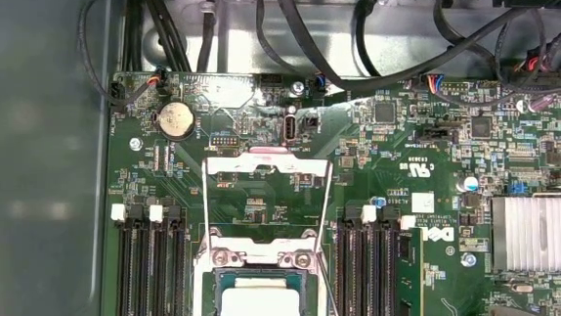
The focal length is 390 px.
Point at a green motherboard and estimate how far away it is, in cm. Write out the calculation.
Pixel: (444, 170)
Edges: (104, 235), (492, 247)
Size in pixels = √((492 − 104)² + (247 − 235)²) = 388 px
Actual size ≈ 22.5 cm
Distance = focal length × actual size / size in pixels = 390 × 22.5 / 388 = 22.6 cm
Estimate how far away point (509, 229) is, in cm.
21.6
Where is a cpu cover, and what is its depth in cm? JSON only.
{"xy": [267, 162], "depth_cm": 18.1}
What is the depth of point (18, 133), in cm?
14.1
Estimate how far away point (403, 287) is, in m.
0.208
